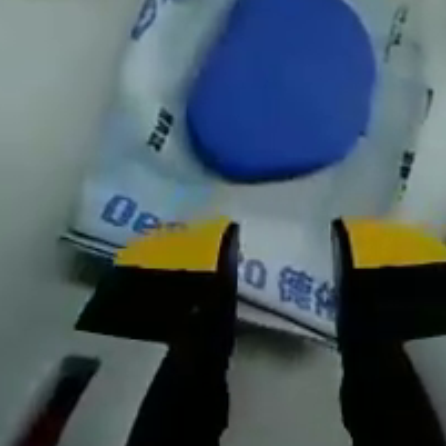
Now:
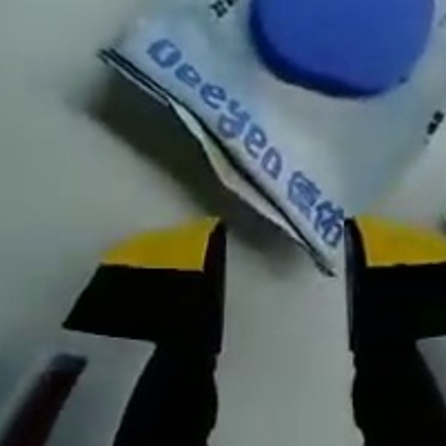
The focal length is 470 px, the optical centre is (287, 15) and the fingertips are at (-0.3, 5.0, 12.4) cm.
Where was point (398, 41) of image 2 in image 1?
[345, 95]
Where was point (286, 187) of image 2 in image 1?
[277, 289]
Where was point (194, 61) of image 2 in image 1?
[148, 205]
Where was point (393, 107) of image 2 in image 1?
[360, 165]
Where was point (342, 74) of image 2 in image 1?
[299, 154]
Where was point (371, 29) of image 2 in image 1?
[314, 95]
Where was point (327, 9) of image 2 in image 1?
[262, 97]
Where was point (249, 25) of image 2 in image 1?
[191, 144]
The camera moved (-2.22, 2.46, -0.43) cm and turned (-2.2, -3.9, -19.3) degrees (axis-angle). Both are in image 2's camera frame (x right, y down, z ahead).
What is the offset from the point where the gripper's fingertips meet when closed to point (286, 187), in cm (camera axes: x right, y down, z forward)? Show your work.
In image 1: (277, 289)
Lens distortion: too large to triangulate
Depth ≈ 14.0 cm
Right of the camera ≈ 0.0 cm
Down from the camera ≈ 5.4 cm
From the fingertips = (right, down, depth) - fingertips = (0.0, 5.4, 14.0) - (-0.3, 5.0, 12.4) = (0.3, 0.4, 1.6) cm
Between the fingers? no
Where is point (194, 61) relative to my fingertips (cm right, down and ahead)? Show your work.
In image 1: (148, 205)
Lens distortion: too large to triangulate
Depth ≈ 14.6 cm
Right of the camera = (x - centre x) · depth / focal length = (194 - 287) · 14.6 / 470 = -2.9 cm
Down from the camera = (y - centre y) · depth / focal length = (61 - 15) · 14.6 / 470 = 1.4 cm
From the fingertips = (right, down, depth) - fingertips = (-2.9, 1.4, 14.6) - (-0.3, 5.0, 12.4) = (-2.6, -3.6, 2.2) cm
Between the fingers? no
